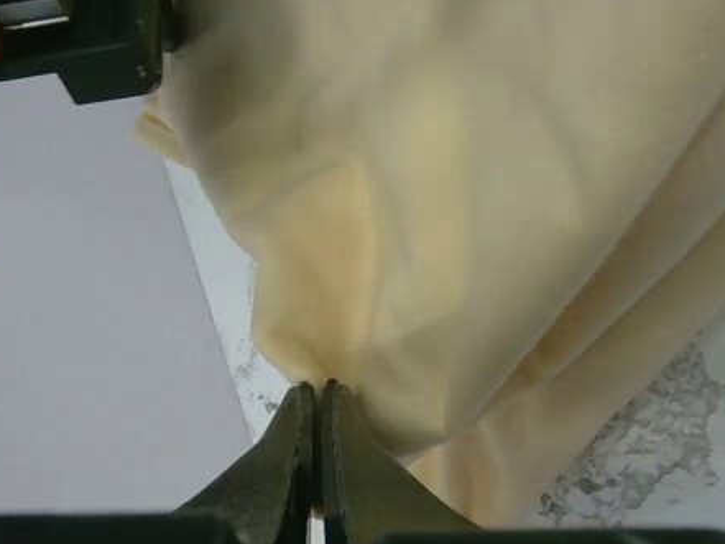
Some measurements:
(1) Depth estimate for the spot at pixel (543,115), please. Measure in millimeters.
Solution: 126mm
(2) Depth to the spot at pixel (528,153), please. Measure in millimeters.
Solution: 129mm
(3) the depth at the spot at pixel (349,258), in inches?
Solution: 6.6in
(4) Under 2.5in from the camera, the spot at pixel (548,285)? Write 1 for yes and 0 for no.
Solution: 0
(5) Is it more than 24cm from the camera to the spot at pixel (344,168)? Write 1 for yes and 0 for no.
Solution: 0
